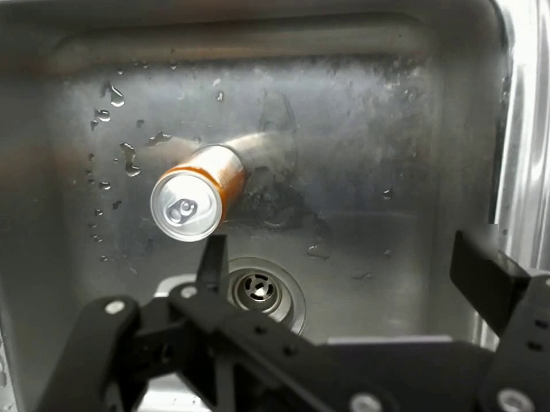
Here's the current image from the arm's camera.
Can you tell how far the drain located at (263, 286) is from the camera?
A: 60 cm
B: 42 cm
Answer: B
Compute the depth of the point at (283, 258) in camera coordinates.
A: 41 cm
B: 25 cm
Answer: A
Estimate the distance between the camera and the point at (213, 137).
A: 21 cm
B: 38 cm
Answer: B
